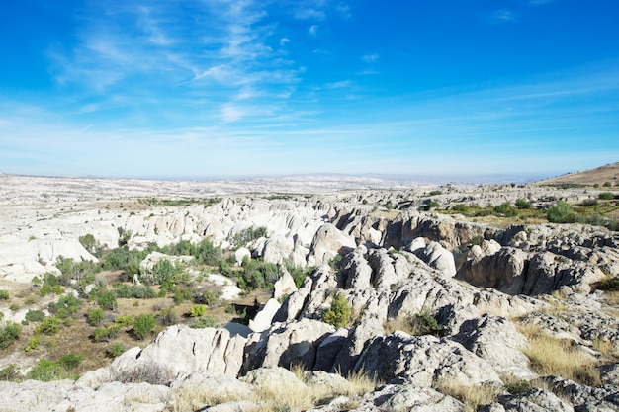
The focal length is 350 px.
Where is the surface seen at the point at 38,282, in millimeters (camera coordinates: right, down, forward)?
(-24464, 6862, 31203)

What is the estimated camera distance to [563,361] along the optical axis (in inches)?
260

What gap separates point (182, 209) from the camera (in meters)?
73.3

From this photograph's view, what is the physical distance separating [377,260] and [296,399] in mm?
13945

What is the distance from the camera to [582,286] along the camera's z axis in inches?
530

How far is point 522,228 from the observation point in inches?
991

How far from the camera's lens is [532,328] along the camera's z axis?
888 centimetres

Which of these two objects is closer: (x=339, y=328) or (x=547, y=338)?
(x=547, y=338)

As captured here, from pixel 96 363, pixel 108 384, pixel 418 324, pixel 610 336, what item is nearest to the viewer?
pixel 108 384

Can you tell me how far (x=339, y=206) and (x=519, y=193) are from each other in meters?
27.4

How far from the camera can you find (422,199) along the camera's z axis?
200 ft

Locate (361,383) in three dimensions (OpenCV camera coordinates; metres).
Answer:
(0.96, 3.28, 6.37)

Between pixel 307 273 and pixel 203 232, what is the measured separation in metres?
32.4

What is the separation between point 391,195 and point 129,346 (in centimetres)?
6548

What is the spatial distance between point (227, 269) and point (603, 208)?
39.9 m

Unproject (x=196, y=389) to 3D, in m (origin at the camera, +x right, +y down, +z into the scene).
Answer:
(-1.92, 3.12, 5.87)

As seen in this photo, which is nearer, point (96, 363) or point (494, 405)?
point (494, 405)

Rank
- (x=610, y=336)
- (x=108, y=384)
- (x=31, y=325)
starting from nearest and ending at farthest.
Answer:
1. (x=108, y=384)
2. (x=610, y=336)
3. (x=31, y=325)

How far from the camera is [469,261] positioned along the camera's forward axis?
20984 mm

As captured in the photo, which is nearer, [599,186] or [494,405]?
[494,405]

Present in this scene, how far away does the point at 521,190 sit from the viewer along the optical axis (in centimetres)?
5697

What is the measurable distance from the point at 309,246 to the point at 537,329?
36.1 metres

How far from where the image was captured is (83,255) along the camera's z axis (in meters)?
42.2
